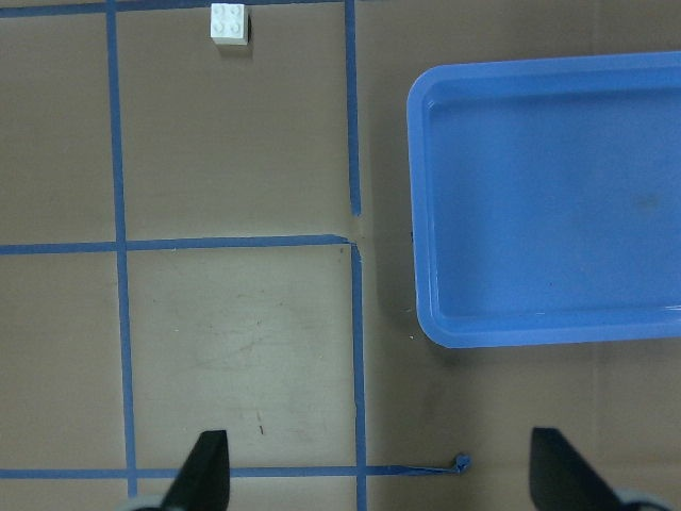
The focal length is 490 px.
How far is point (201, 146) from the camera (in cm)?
50.1
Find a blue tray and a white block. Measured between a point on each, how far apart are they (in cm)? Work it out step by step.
Blue tray: at (545, 162), depth ≈ 48.9 cm
White block: at (228, 16), depth ≈ 47.5 cm
Difference across the image ≈ 34.0 cm
Depth difference = 48.9 − 47.5 = 1.4 cm
Straight-line distance = √(difference across the image² + depth difference²) = √(34.0² + 1.4²) = 34.0 cm
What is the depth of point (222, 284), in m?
0.51
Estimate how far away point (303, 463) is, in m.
0.51
